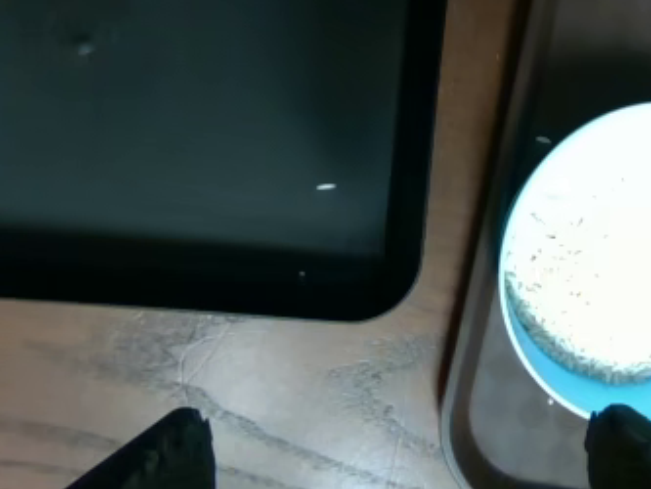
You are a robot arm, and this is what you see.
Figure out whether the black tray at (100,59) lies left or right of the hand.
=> left
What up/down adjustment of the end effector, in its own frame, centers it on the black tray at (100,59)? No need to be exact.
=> up 2 cm
